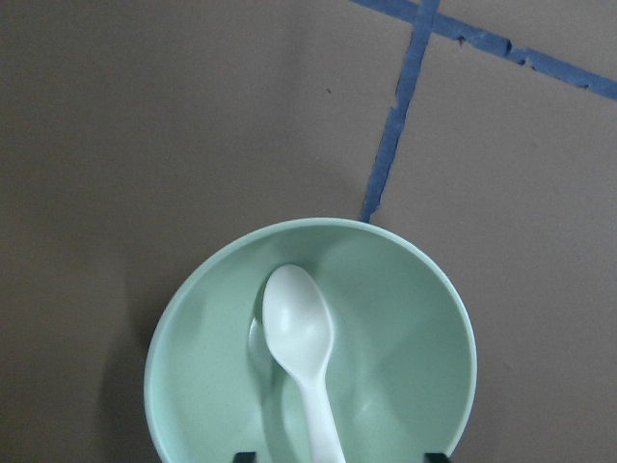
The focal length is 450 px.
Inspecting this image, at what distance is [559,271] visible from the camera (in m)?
0.257

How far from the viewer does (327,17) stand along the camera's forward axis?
0.717 feet

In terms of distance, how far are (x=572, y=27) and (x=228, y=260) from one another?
221 mm

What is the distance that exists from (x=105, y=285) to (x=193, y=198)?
0.059 meters

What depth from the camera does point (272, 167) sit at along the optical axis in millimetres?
223

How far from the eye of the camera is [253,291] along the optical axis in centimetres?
21.3

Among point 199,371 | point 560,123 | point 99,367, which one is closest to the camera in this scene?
point 199,371

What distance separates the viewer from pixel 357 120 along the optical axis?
0.745 ft

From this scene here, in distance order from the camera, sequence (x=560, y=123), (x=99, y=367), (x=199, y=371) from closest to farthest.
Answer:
(x=199, y=371), (x=99, y=367), (x=560, y=123)

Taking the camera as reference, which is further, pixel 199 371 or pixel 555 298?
pixel 555 298

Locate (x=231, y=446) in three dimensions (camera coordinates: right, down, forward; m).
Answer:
(-0.036, 0.098, 0.208)

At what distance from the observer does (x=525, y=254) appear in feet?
0.827

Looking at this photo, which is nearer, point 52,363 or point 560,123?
point 52,363

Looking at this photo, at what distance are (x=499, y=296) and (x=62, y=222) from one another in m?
0.231

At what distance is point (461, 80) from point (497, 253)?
0.313ft

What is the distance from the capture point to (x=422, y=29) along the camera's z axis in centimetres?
22.7

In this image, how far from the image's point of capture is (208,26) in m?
0.210

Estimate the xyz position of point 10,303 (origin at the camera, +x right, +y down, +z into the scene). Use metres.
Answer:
(-0.141, 0.033, 0.210)

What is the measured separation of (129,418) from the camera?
0.740 feet

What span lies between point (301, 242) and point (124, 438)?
0.137m

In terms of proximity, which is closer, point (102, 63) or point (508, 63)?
point (102, 63)

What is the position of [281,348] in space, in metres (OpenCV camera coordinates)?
(-0.013, 0.055, 0.214)

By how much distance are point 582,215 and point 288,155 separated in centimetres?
17.1
